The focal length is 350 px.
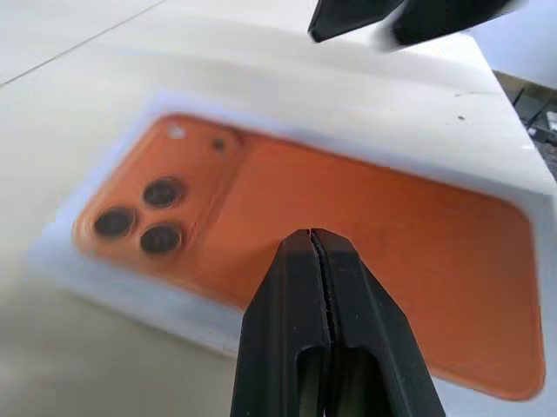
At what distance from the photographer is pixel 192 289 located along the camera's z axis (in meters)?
0.11

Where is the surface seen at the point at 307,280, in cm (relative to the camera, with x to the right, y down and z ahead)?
(0.6, 1.4, 6.8)

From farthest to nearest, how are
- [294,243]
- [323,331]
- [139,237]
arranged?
[139,237] → [294,243] → [323,331]

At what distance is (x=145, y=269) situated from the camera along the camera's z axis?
11.1 centimetres

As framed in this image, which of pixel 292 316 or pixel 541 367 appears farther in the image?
pixel 541 367

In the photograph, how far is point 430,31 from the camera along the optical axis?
10.1 centimetres

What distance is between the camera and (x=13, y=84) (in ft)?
0.76

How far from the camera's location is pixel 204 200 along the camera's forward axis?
12.5cm

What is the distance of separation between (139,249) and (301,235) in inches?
2.36

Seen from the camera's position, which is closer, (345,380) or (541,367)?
(345,380)

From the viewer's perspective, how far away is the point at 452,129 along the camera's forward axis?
0.29m

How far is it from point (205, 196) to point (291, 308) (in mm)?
74

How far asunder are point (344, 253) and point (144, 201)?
0.08 meters

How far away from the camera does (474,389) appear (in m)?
0.09

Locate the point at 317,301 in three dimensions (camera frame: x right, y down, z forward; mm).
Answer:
(7, 17, 63)

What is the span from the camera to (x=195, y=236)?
11.6cm

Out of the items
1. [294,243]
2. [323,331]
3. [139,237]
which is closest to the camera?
[323,331]

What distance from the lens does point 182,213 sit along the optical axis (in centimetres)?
12.2

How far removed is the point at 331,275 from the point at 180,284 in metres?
0.06

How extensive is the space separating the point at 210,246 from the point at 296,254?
0.05 metres

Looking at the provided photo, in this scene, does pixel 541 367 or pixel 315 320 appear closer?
pixel 315 320

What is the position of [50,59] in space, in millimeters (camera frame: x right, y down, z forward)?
(-179, -119, 266)

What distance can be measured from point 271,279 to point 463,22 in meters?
0.10
